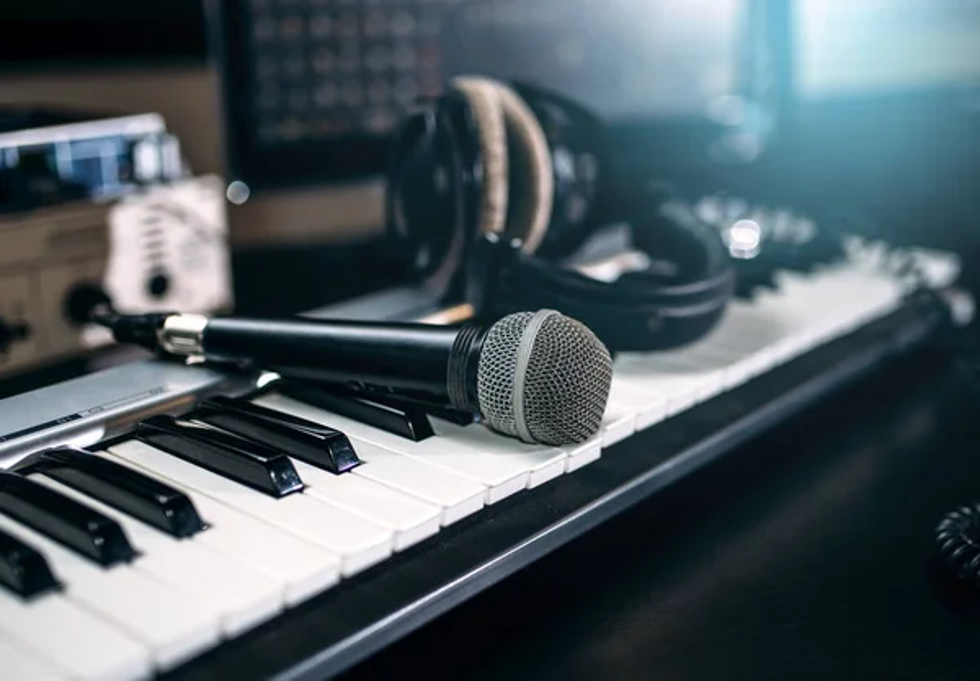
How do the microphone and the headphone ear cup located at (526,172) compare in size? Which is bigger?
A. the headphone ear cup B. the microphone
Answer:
B. the microphone
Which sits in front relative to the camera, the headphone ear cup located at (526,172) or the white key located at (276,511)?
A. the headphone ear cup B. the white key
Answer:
B. the white key
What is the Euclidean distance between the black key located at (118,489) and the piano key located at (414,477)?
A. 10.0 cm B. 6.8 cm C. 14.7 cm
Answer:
A. 10.0 cm
